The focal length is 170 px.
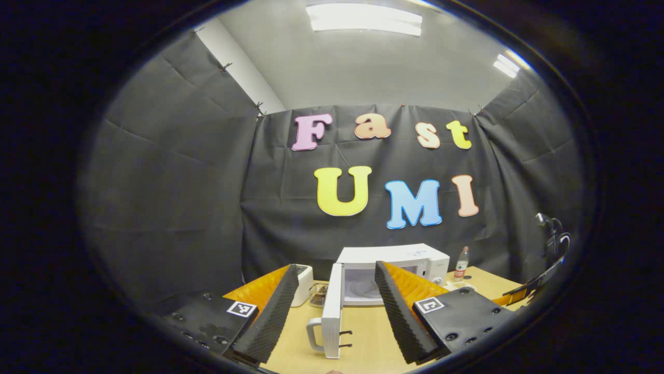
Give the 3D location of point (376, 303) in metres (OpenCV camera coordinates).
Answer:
(0.179, 0.512, 0.498)

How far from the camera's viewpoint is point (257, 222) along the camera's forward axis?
959 millimetres

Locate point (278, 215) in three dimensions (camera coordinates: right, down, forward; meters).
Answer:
(-0.328, 0.173, 0.965)

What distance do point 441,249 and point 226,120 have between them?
1.703 m

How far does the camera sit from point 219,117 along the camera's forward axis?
0.802m

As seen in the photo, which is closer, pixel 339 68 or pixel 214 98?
pixel 214 98

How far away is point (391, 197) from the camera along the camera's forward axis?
94.5 centimetres

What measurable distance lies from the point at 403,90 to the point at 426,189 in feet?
6.688

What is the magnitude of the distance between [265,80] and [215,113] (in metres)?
1.879

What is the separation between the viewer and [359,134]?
1.100 metres

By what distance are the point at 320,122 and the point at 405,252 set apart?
113.2 cm

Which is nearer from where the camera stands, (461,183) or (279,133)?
(461,183)

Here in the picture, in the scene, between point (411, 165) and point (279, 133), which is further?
point (279, 133)

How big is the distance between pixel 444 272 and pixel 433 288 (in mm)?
591

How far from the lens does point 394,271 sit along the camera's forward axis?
120 millimetres

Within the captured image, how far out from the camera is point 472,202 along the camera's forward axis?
847mm

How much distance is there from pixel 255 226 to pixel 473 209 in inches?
58.21

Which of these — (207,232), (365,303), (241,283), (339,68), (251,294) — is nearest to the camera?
(251,294)

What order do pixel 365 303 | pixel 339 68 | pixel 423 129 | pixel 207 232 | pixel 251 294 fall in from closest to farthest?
pixel 251 294 → pixel 365 303 → pixel 207 232 → pixel 423 129 → pixel 339 68

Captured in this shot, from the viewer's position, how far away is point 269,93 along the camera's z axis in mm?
2092

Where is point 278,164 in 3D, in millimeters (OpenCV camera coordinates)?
(-358, -198, 1066)

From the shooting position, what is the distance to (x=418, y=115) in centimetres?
109.5

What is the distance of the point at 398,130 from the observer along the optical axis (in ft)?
3.515
